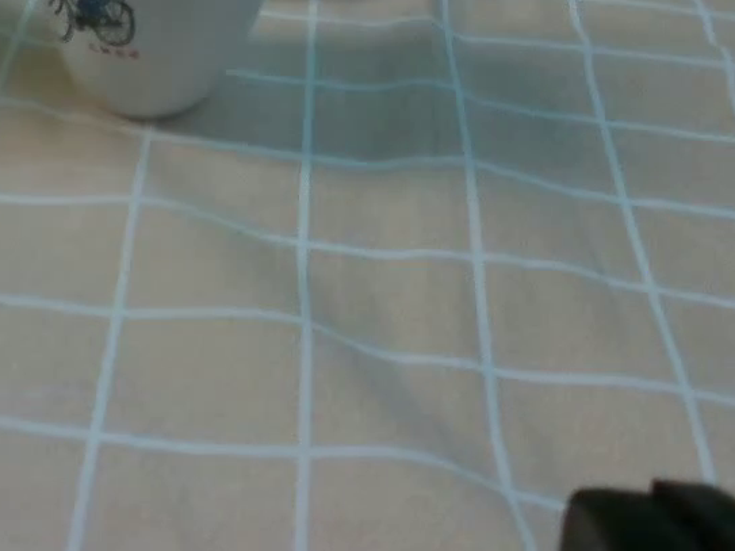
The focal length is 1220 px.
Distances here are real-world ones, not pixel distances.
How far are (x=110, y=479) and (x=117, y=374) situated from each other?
3.2 cm

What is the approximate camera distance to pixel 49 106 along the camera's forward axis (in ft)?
1.182

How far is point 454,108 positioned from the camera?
399 mm

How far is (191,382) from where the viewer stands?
0.292 meters

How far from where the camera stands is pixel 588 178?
0.386 metres

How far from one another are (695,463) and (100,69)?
0.189 m

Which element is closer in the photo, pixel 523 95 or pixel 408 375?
pixel 408 375

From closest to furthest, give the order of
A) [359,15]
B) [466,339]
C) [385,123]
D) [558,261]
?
[466,339] → [558,261] → [385,123] → [359,15]

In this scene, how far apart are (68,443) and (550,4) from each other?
269mm

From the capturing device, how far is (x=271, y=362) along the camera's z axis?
302 mm

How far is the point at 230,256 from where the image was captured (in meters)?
0.327

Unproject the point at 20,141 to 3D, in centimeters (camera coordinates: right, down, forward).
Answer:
(-10.0, -3.9, 34.6)

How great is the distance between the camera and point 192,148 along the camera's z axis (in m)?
0.359

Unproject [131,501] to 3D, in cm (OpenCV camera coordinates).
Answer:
(-5.1, 4.9, 26.4)

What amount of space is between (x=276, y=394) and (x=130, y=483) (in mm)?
45

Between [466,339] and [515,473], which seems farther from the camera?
[466,339]

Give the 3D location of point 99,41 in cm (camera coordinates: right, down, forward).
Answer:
(-7.4, -6.6, 33.6)

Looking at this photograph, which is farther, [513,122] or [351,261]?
[513,122]

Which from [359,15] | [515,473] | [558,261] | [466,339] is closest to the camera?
[515,473]

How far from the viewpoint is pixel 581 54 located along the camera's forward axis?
0.439 meters

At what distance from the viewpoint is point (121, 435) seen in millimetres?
276

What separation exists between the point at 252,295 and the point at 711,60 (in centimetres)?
21.6

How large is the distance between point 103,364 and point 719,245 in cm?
18.5
